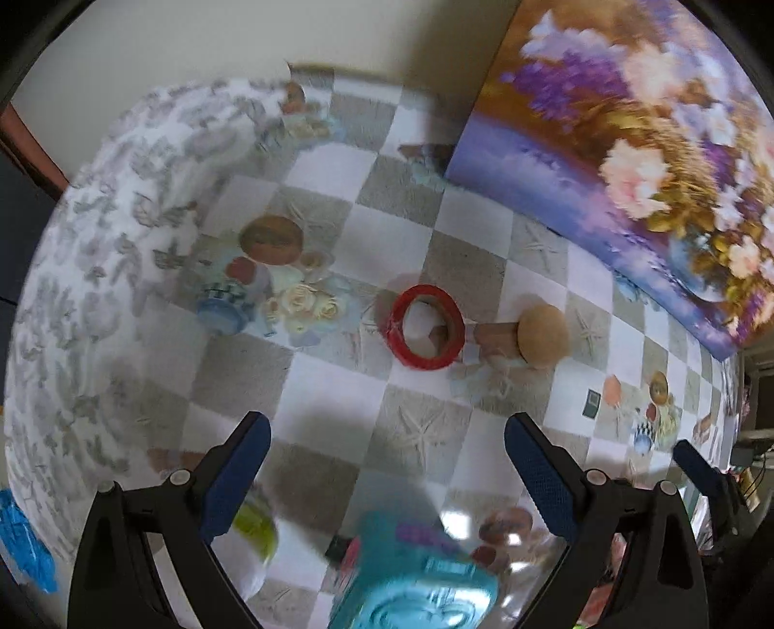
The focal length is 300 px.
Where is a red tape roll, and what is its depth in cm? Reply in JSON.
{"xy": [428, 293], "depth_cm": 19.9}
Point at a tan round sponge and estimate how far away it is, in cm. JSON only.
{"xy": [541, 333], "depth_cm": 20.8}
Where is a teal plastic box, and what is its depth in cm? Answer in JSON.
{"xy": [404, 575], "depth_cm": 10.3}
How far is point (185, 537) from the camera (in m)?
0.043
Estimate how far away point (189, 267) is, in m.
0.195
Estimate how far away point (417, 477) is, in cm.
19.2
